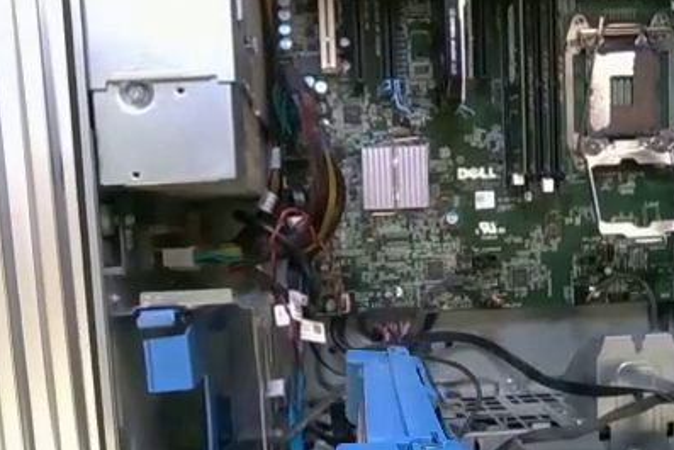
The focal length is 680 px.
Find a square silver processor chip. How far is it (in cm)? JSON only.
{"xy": [394, 167], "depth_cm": 45.7}
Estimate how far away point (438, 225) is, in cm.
46.7
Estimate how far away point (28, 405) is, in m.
0.501
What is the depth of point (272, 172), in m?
0.460
